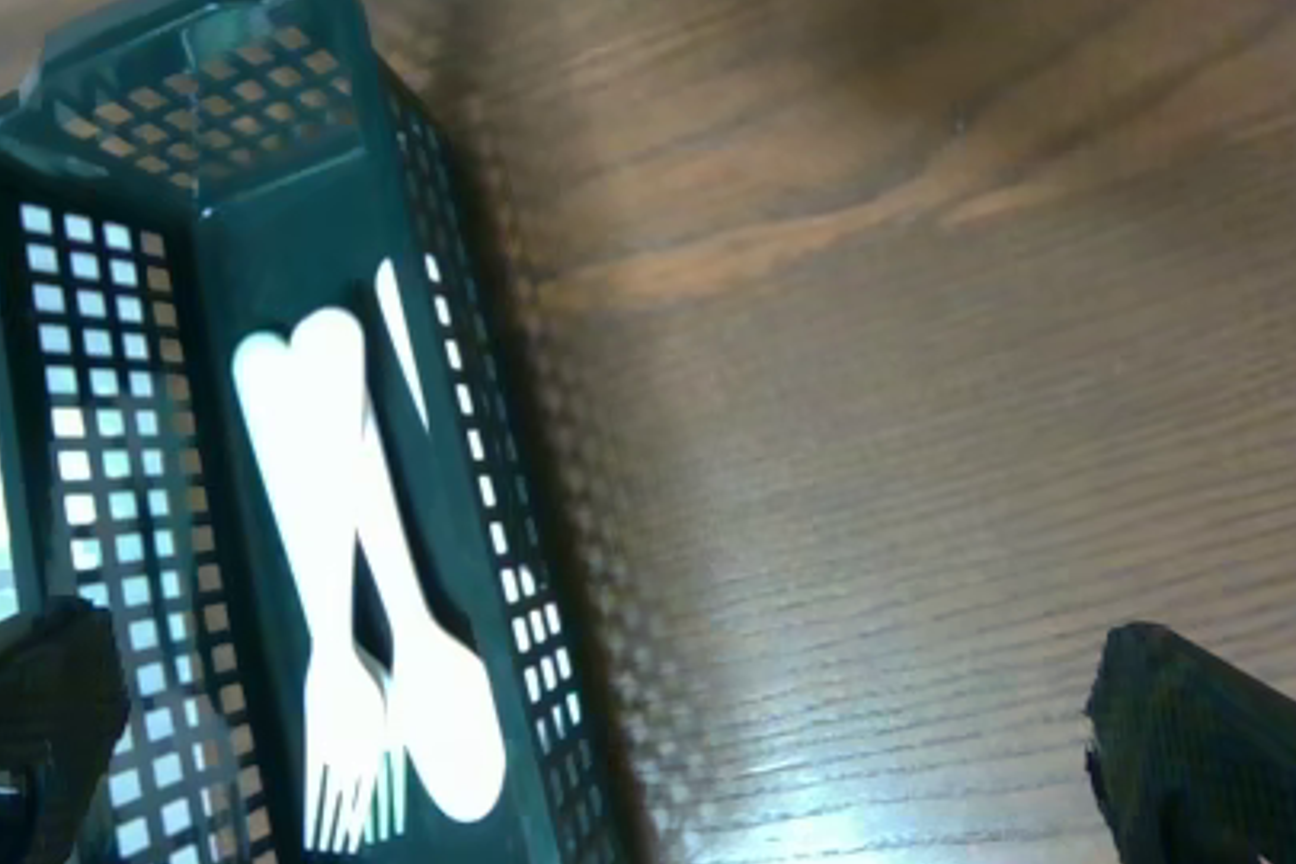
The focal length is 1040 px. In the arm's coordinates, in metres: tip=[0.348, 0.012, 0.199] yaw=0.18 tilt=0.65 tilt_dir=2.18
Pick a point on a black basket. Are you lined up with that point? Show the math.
Black basket: pixel (206, 161)
Going straight down, the gripper lands at: (820, 548)
Offset right in the picture ~ -0.185 m
Offset up in the picture ~ 0.116 m
Picture right, in the arm's axes = (cos(yaw), sin(yaw)) = (cos(0.18), sin(0.18)) = (0.984, 0.179)
Picture up, in the arm's axes = (-sin(yaw), cos(yaw)) = (-0.179, 0.984)
Move = offset right * picture right + offset up * picture up = -0.185 * (0.984, 0.179) + 0.116 * (-0.179, 0.984) = (-0.203, 0.081) m
New position = tip + move = (0.348, 0.012) + (-0.203, 0.081) = (0.145, 0.093) m
Distance to move = sqrt((-0.203)**2 + 0.081**2) = 0.219 m
Lined up (within 0.02 m)? 0.219 >= 0.02, so no
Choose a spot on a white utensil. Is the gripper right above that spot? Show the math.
White utensil: pixel (299, 379)
Going straight down, the gripper lands at: (820, 548)
Offset right in the picture ~ -0.158 m
Offset up in the picture ~ 0.048 m
Picture right, in the arm's axes = (cos(yaw), sin(yaw)) = (cos(0.18), sin(0.18)) = (0.984, 0.179)
Picture up, in the arm's axes = (-sin(yaw), cos(yaw)) = (-0.179, 0.984)
Move = offset right * picture right + offset up * picture up = -0.158 * (0.984, 0.179) + 0.048 * (-0.179, 0.984) = (-0.164, 0.019) m
New position = tip + move = (0.348, 0.012) + (-0.164, 0.019) = (0.184, 0.031) m
Distance to move = sqrt((-0.164)**2 + 0.019**2) = 0.165 m
Lined up (within 0.02 m)? 0.165 >= 0.02, so no
